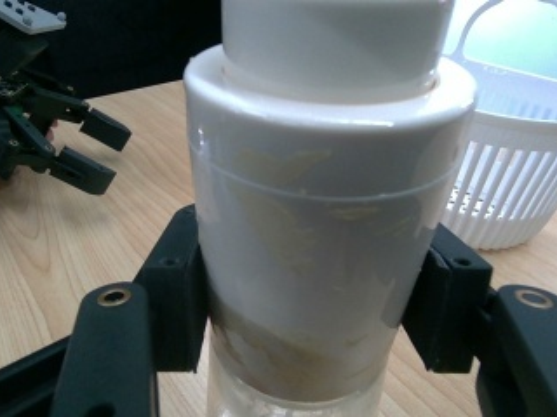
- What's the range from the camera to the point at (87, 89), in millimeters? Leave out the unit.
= 1154
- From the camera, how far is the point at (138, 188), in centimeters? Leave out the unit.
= 32.1
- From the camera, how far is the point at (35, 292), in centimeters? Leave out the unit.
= 22.6
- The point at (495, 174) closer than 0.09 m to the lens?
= no
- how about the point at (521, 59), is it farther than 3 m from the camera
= no
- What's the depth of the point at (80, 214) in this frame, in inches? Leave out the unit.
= 11.4
